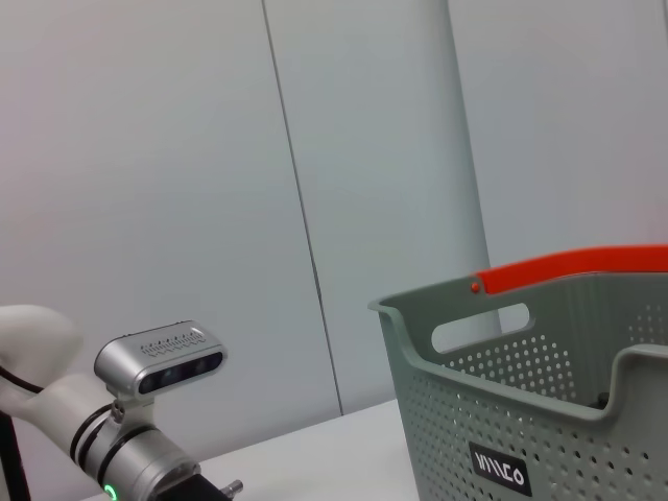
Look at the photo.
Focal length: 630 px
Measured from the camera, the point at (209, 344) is 51 cm away.
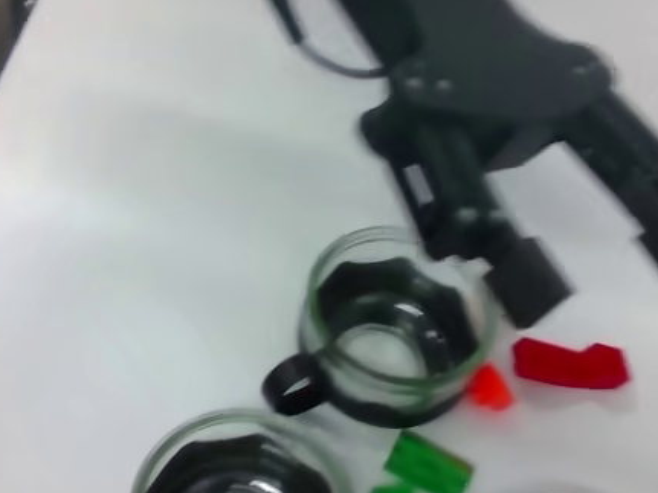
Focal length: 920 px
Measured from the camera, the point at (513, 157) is 31 cm away.
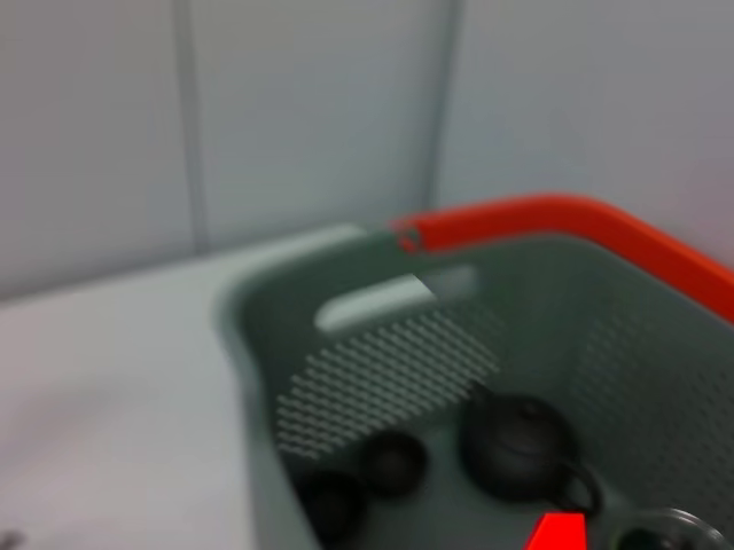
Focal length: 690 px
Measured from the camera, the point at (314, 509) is 44 cm away.
